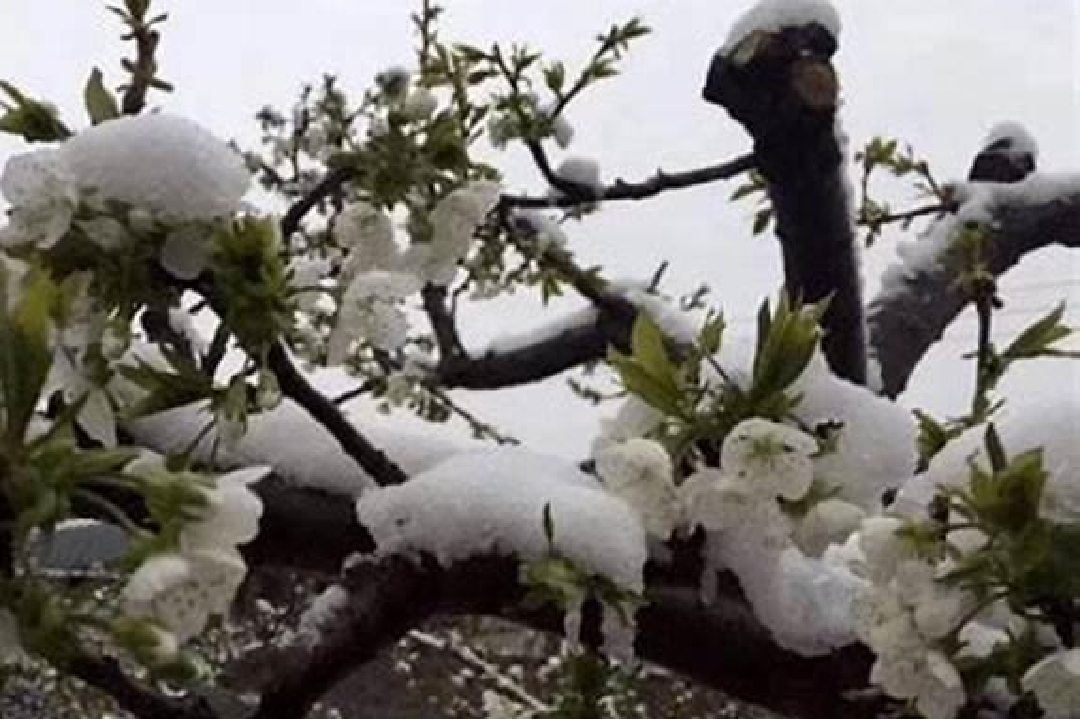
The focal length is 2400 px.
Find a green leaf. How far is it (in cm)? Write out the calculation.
Position in the image: (19, 345)
Edges: (14, 443), (31, 270)
Span in the image = sqrt((31 - 14)^2 + (443 - 270)^2) = 174 px
Physical span: about 4.8 cm
Distance from the camera = focal length * physical span / span in the image = 2400 * 4.8 / 174 = 66.2 cm
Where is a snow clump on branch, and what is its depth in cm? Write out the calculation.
Position in the image: (123, 177)
Edges: (2, 194), (241, 159)
Span in the image = sqrt((241 - 2)^2 + (194 - 159)^2) = 242 px
Physical span: about 8.0 cm
Distance from the camera = focal length * physical span / span in the image = 2400 * 8.0 / 242 = 79.3 cm
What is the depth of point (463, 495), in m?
0.893
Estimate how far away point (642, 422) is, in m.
0.864
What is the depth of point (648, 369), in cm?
85.0
